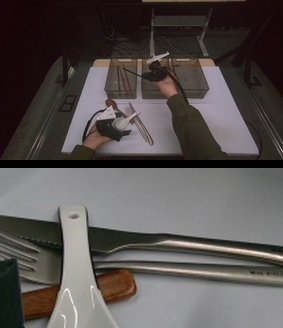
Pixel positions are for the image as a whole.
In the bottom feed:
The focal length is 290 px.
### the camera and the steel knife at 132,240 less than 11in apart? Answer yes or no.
Yes.

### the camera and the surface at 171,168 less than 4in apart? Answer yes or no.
No.

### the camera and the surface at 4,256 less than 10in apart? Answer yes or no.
Yes.

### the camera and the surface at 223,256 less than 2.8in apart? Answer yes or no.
No.

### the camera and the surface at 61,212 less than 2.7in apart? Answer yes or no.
No.

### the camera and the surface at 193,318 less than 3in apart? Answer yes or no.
No.

